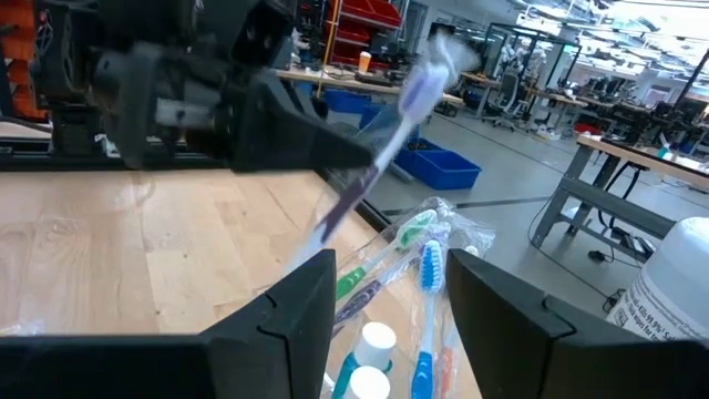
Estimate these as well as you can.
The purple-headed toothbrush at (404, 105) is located 107 mm from the end effector's fingertips.
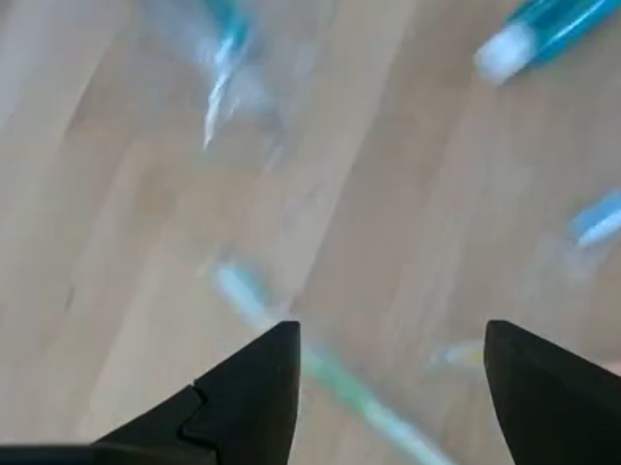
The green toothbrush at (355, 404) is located 159 mm from the end effector's fingertips.
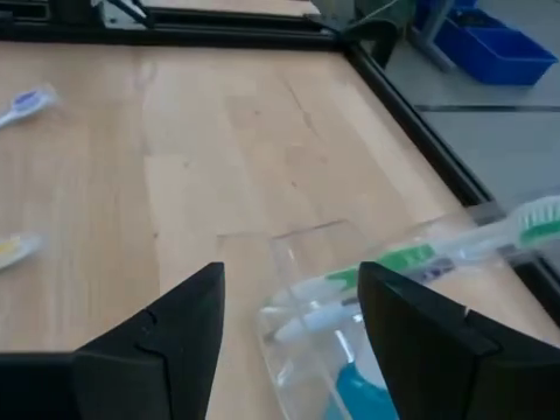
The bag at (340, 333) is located 170 mm from the end effector's fingertips.
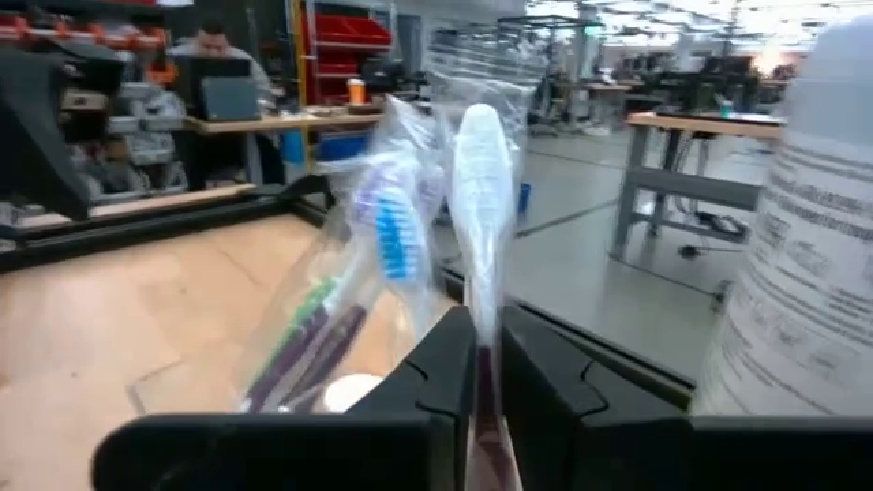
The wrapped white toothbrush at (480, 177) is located 37 mm from the end effector's fingertips.
